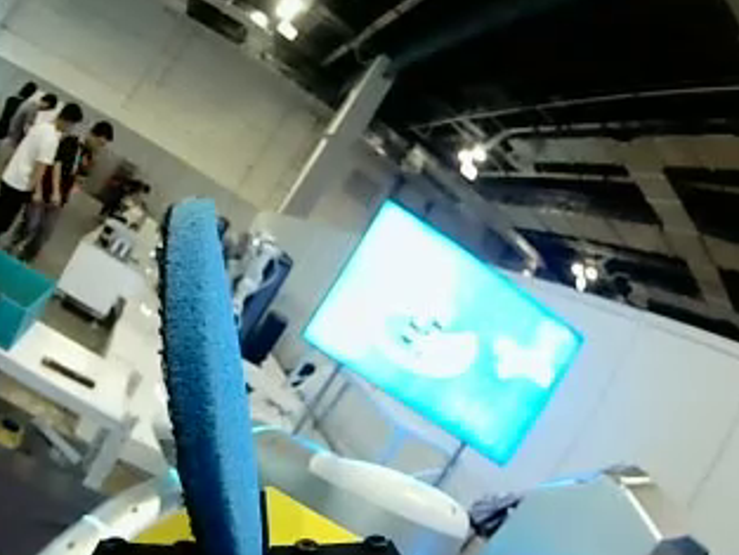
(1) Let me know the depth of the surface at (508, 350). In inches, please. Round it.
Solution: 78 inches.
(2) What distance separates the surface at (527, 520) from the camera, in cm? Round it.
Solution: 52 centimeters.
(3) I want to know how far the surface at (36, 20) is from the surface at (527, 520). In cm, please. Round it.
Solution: 921 centimeters.
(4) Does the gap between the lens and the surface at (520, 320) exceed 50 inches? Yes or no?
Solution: Yes.
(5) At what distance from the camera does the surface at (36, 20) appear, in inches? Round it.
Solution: 244 inches.
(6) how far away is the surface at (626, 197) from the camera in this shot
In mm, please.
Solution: 6106 millimeters.
